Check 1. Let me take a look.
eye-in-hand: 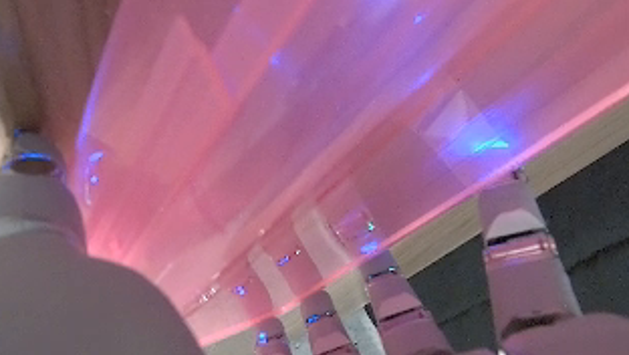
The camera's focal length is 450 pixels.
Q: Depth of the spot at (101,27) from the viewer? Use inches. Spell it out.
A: three inches
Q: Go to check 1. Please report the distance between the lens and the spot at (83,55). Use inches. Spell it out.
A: three inches
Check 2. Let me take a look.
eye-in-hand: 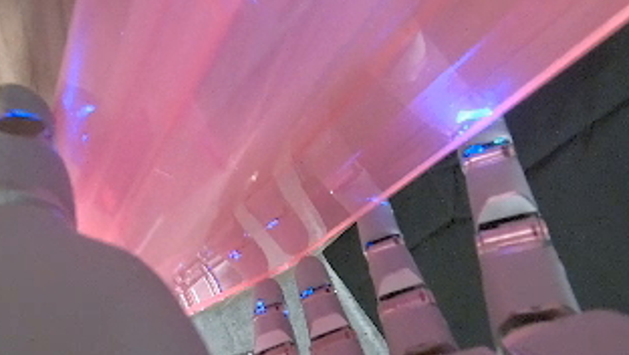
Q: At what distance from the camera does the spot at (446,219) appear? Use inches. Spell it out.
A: thirty-one inches
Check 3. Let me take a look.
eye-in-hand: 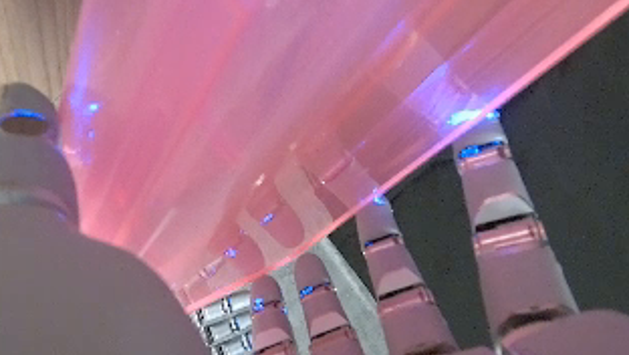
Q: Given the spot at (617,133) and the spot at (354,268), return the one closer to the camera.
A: the spot at (617,133)
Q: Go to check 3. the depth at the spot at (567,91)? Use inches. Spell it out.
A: twenty-four inches
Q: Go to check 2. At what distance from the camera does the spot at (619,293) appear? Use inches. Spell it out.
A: twenty-five inches
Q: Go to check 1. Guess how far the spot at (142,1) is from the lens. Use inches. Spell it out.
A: three inches
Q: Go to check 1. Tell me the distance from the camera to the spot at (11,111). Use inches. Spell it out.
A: four inches
